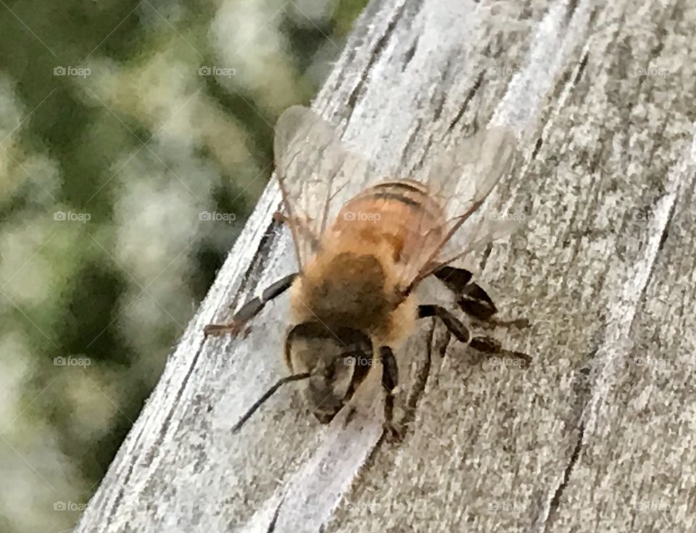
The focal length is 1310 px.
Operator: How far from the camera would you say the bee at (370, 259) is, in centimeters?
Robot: Around 5 centimeters.
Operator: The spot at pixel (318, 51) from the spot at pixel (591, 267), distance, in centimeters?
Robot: Around 2 centimeters.
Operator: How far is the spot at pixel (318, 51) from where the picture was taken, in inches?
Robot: Around 2 inches.
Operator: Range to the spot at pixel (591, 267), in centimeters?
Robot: Around 4 centimeters.
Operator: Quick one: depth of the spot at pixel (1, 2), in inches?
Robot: Around 2 inches.
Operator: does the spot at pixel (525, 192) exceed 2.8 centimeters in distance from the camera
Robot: Yes.
